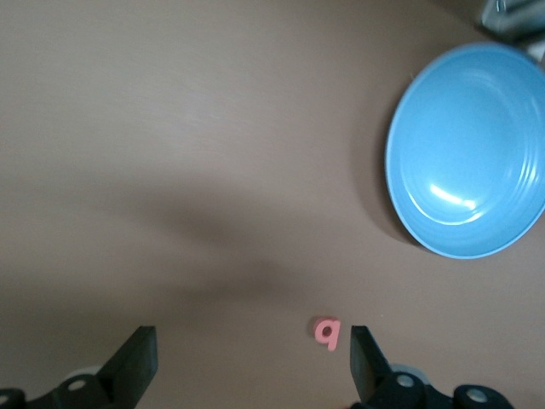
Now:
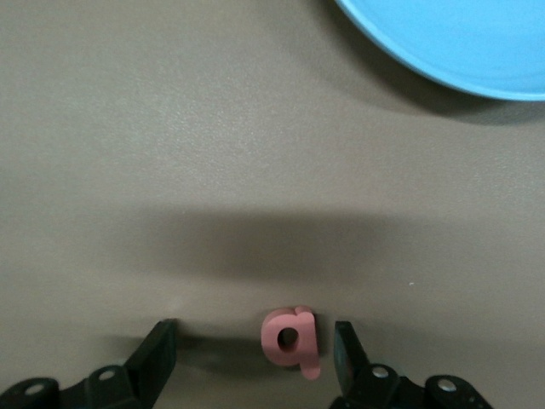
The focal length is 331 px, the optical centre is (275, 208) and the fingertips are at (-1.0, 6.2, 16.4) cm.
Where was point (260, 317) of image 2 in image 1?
[313, 319]
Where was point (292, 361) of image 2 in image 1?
[325, 341]
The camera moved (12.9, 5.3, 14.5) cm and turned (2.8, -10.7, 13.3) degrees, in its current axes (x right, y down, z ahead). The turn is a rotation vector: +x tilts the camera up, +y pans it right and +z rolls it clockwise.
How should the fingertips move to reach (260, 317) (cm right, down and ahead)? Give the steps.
In image 1: (313, 319)
Lens distortion: small
With the camera's turn undone = (313, 319) rotated by (-2.8, 10.7, -13.3) degrees = (407, 323)
Parallax in x = 407 − 260 = 147 px
Pixels from centre = 407 − 275 = 132 px
Depth = (focal length × move right − pixels from centre × move ahead) / parallax = (331 × 12.9 − 132 × 14.5) / 147 = (4269.9 − 1914) / 147 = 2355.9 / 147 = 16.0 cm
Right of the camera = (x − centre x) × depth / focal length = (260 − 275) × 16.0 / 331 = -0.7 cm
Down from the camera = (y − centre y) × depth / focal length = (317 − 208) × 16.0 / 331 = 5.3 cm
From the fingertips = (right, down, depth) − fingertips = (-0.7, 5.3, 16.0) − (-1.0, 6.2, 16.4) = (0.3, -0.9, -0.4) cm
Would the fingertips close on that exact spot? yes
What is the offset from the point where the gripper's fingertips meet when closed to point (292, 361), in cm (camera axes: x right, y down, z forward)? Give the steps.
In image 1: (325, 341)
Lens distortion: small
With the camera's turn undone = (325, 341) rotated by (-2.8, 10.7, -13.3) degrees = (426, 344)
Parallax in x = 426 − 292 = 134 px
Pixels from centre = 426 − 275 = 151 px
Depth = (focal length × move right − pixels from centre × move ahead) / parallax = (331 × 12.9 − 151 × 14.5) / 134 = (4269.9 − 2189.5) / 134 = 2080.4 / 134 = 15.5 cm
Right of the camera = (x − centre x) × depth / focal length = (292 − 275) × 15.5 / 331 = 0.8 cm
Down from the camera = (y − centre y) × depth / focal length = (361 − 208) × 15.5 / 331 = 7.2 cm
From the fingertips = (right, down, depth) − fingertips = (0.8, 7.2, 15.5) − (-1.0, 6.2, 16.4) = (1.8, 1.0, -0.9) cm
Would the fingertips close on that exact spot? yes
